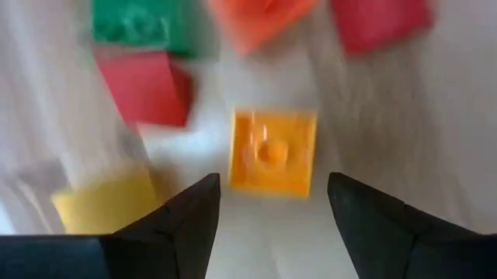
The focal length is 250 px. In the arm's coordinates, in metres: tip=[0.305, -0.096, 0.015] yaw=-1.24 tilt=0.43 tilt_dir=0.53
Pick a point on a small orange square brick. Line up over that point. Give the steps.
Small orange square brick: pixel (271, 151)
Going straight down, the gripper lands at: (274, 185)
Gap right in the image ≈ 0.000 m
Gap up in the image ≈ 0.015 m
Image right, in the arm's axes = (cos(yaw), sin(yaw)) = (cos(-1.24), sin(-1.24)) = (0.325, -0.946)
Image up, in the arm's axes = (-sin(yaw), cos(yaw)) = (0.946, 0.325)
Move = gap right × image right + gap up × image up = 0.000 × (0.325, -0.946) + 0.015 × (0.946, 0.325) = (0.014, 0.005) m
Target = tip + move = (0.305, -0.096) + (0.014, 0.005) = (0.319, -0.091) m
Distance to move = √(0.014² + 0.005²) = 0.015 m
Lined up before moving (within 0.02 m)? 0.015 < 0.02, so yes
